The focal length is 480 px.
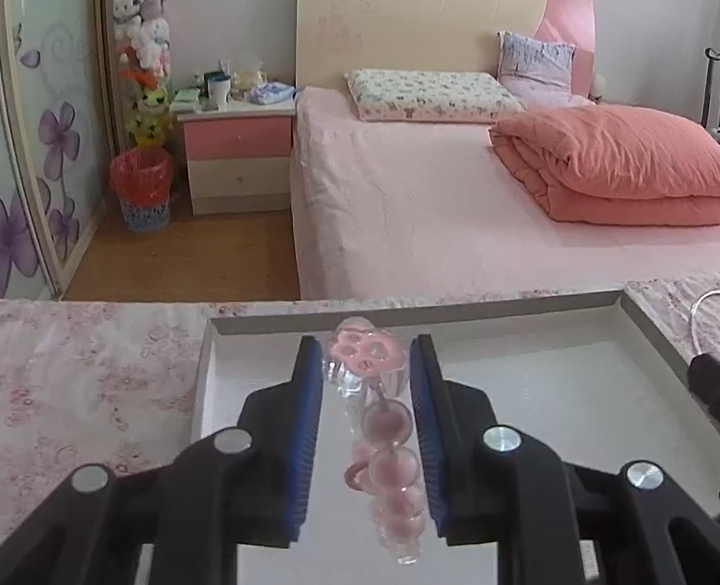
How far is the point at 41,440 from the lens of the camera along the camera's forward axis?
0.801 ft

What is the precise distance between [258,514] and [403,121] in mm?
1701

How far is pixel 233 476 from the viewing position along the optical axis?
0.072 m

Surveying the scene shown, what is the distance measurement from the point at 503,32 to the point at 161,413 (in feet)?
7.156

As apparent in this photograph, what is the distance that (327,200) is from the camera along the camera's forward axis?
117.7 cm

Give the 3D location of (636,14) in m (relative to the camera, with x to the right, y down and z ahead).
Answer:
(1.535, -1.478, 1.958)

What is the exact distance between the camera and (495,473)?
72mm

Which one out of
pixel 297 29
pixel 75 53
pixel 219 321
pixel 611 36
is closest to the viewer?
pixel 219 321

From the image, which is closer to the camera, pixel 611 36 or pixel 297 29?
pixel 297 29

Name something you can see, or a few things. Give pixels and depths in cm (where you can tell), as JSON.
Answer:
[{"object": "tray", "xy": [246, 334], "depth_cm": 31.3}, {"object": "pink bead bracelet", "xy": [393, 466]}]

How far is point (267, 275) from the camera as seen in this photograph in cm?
160.9

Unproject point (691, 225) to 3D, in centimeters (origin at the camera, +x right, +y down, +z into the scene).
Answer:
(98.7, -17.1, 115.9)

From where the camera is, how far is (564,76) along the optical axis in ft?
6.288

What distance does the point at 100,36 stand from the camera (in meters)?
1.598

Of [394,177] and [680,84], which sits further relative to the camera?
[680,84]

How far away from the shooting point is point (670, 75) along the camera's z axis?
2208 mm

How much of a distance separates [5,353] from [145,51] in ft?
5.667

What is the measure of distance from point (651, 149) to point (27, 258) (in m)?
1.857
